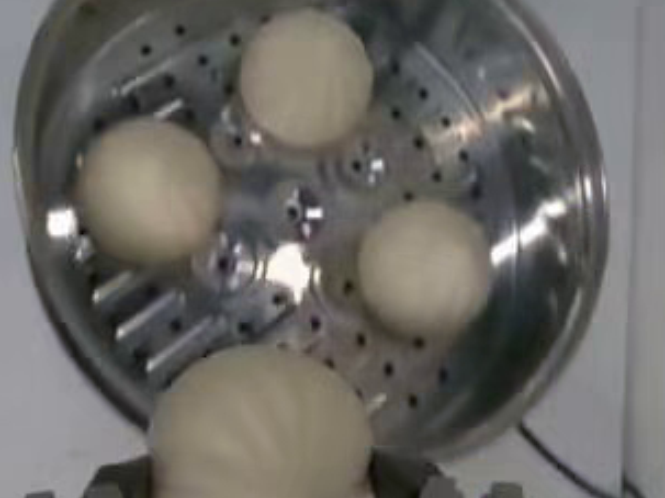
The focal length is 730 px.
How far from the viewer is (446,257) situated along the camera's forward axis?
15.28 inches

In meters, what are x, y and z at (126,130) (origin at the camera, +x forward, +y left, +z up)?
(0.363, 0.105, 0.060)

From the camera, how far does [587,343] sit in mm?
637

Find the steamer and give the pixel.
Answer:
(538, 99)

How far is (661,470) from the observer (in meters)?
0.61

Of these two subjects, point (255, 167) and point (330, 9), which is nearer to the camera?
point (255, 167)

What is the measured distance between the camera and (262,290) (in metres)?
0.40

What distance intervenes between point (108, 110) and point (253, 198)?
3.73 inches

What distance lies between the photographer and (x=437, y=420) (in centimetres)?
38.7

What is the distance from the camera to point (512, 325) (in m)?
0.41

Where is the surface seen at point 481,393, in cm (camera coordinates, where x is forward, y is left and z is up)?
(38.5, -7.7, -7.6)

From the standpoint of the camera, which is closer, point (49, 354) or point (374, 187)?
point (374, 187)

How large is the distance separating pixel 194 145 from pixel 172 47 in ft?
0.28

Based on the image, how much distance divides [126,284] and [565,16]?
0.54 meters

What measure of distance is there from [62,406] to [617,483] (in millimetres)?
443

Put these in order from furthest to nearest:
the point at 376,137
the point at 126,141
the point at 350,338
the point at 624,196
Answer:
1. the point at 624,196
2. the point at 376,137
3. the point at 350,338
4. the point at 126,141

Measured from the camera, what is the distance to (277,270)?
0.40 metres

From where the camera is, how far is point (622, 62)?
0.74 m
